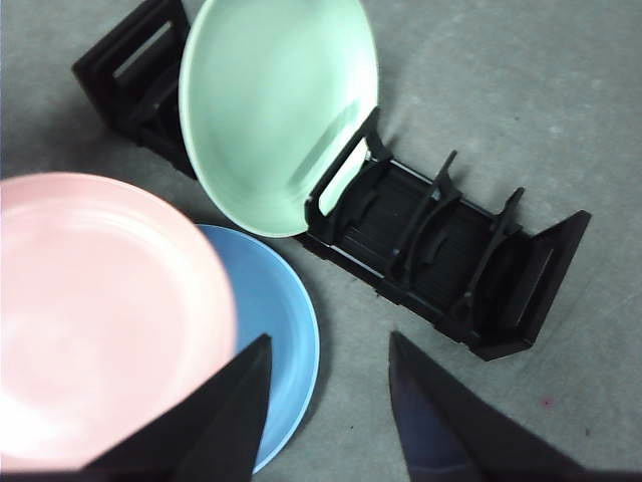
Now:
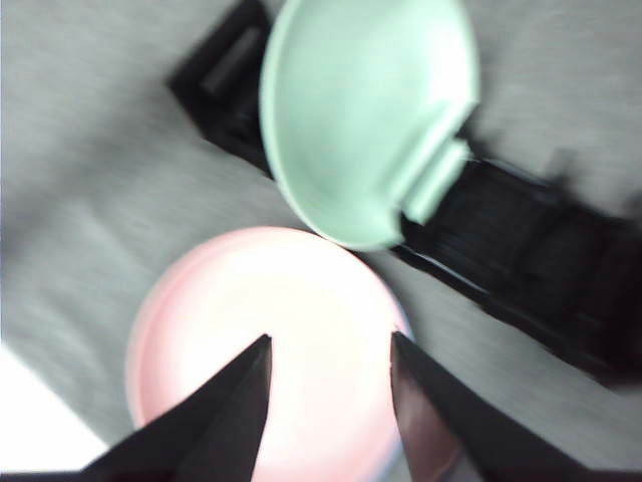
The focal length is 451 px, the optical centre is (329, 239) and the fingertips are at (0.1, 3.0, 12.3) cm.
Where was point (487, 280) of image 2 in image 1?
[382, 266]
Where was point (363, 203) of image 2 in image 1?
[275, 195]
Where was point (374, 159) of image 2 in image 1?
[287, 156]
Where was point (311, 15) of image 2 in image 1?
[234, 10]
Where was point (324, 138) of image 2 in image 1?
[239, 131]
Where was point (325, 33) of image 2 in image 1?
[245, 30]
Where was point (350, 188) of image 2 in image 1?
[264, 180]
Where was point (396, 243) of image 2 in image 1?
[301, 232]
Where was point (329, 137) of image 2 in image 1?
[245, 130]
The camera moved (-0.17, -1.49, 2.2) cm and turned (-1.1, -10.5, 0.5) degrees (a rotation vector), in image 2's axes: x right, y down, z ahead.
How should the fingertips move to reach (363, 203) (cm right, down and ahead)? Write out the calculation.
In image 1: (275, 195)
Lens distortion: small
Without the rotation = (275, 195) rotated by (1.1, 10.5, -0.5) degrees = (358, 187)
Parallax in y = 187 - 203 = -16 px
Pixels from centre = 187 - 239 = -52 px
Depth = (focal length × move down - pixels from centre × move ahead) / parallax = (451 × (-1.49) - (-52) × 2.2) / (-16) = (-671.99 - (-114.4)) / (-16) = -557.59 / (-16) = 34.8 cm
Right of the camera = (x - centre x) × depth / focal length = (363 - 329) × 34.8 / 451 = 2.6 cm
Down from the camera = (y - centre y) × depth / focal length = (203 - 239) × 34.8 / 451 = -2.8 cm
Offset = (right, down, depth) - fingertips = (2.6, -2.8, 34.8) - (0.1, 3.0, 12.3) = (2.5, -5.8, 22.5) cm
Would the fingertips close on that exact spot? no
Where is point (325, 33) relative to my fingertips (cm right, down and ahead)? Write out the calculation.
In image 1: (245, 30)
Lens distortion: small
Without the rotation = (245, 30) rotated by (1.1, 10.5, -0.5) degrees = (326, 24)
Parallax in y = 24 - 33 = -9 px, too small to triangulate
Depth by eye ≈ 28.7 cm
Right of the camera = (x - centre x) × depth / focal length = (325 - 329) × 28.7 / 451 = -0.3 cm
Down from the camera = (y - centre y) × depth / focal length = (33 - 239) × 28.7 / 451 = -13.1 cm
Offset = (right, down, depth) - fingertips = (-0.3, -13.1, 28.7) - (0.1, 3.0, 12.3) = (-0.4, -16.1, 16.4) cm
Would the fingertips close on that exact spot? no
